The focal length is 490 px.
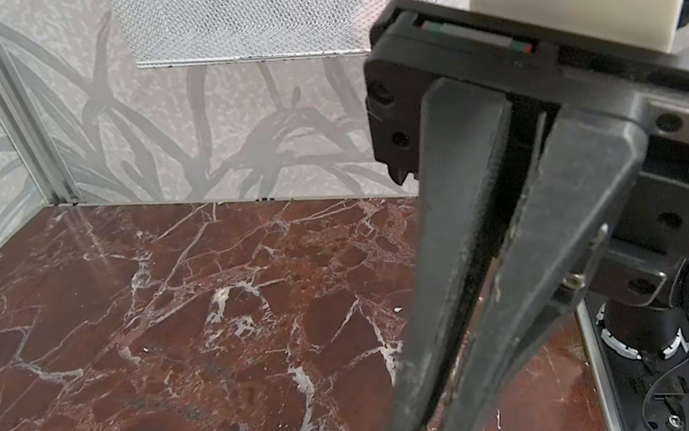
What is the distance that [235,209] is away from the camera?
0.700 metres

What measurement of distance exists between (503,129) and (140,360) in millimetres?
485

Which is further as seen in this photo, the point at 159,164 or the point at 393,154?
the point at 159,164

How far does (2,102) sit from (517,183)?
2.676 feet

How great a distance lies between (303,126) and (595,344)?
47.7 centimetres

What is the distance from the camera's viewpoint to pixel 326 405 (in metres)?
0.429

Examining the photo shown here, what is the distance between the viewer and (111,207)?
0.751 meters

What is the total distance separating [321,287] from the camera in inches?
21.58

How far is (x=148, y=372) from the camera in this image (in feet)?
1.624

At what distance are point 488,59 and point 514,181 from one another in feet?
0.097

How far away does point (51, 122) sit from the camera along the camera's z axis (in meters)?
0.791

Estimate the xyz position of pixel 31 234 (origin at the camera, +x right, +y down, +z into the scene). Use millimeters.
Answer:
(-407, 25, 728)

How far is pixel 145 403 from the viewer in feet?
1.532

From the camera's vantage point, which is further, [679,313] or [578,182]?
[679,313]

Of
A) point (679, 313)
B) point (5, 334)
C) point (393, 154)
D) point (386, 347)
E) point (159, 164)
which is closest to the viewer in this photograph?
point (393, 154)

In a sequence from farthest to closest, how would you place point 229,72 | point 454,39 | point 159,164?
point 159,164 > point 229,72 > point 454,39

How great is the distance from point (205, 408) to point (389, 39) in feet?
1.317

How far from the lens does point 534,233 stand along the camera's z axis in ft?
0.324

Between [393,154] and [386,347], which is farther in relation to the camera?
[386,347]

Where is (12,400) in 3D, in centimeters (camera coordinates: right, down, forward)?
(-29.7, 16.0, 50.0)

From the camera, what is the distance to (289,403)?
1.437 feet

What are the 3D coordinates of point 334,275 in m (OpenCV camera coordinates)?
(-0.007, 0.064, 0.559)

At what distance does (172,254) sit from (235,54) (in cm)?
24.2
